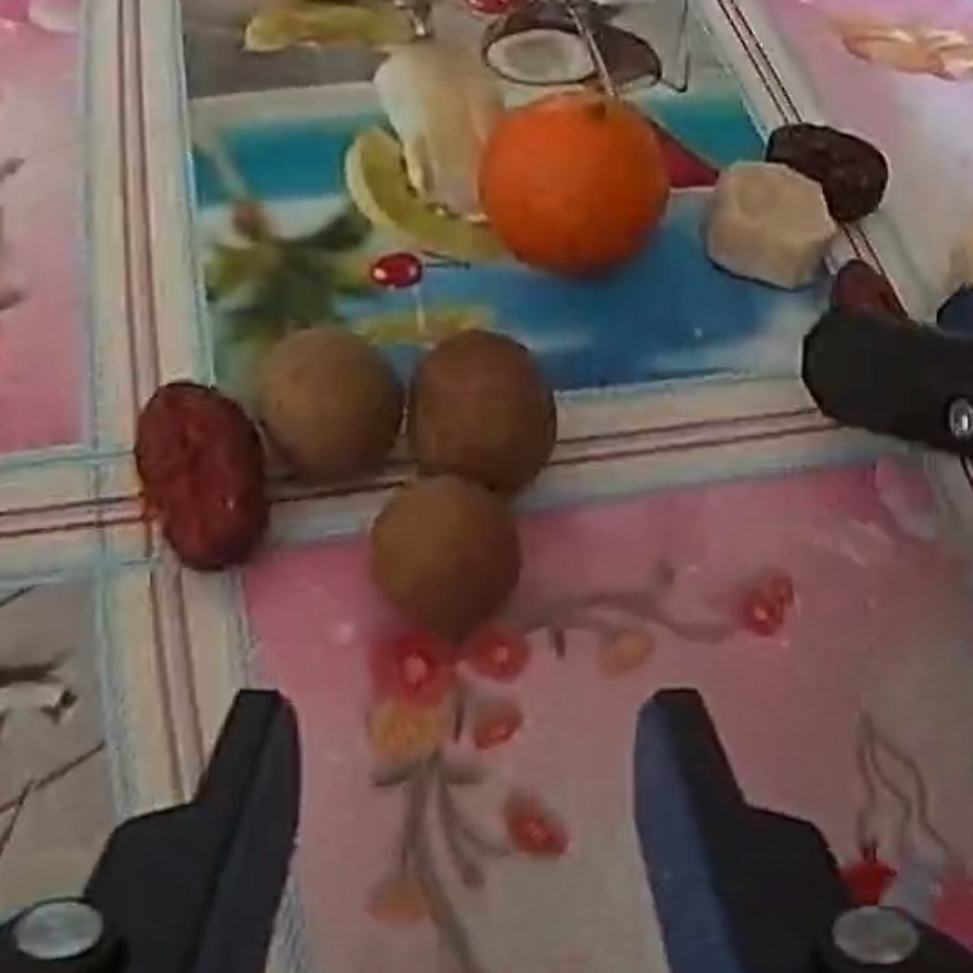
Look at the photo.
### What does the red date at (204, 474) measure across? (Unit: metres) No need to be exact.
The span of the red date at (204, 474) from edge to edge is 0.02m.

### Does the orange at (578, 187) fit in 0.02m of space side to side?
nope

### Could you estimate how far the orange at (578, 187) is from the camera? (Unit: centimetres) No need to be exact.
The range from the camera to the orange at (578, 187) is 18cm.

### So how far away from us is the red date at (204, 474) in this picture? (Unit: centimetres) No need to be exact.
In this image, the depth of the red date at (204, 474) is roughly 16cm.

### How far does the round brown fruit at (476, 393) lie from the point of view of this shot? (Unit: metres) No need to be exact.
In this image, the depth of the round brown fruit at (476, 393) is roughly 0.16m.

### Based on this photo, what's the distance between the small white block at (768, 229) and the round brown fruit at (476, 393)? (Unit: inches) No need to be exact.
Taking depth into account, the small white block at (768, 229) and the round brown fruit at (476, 393) are 3in apart.

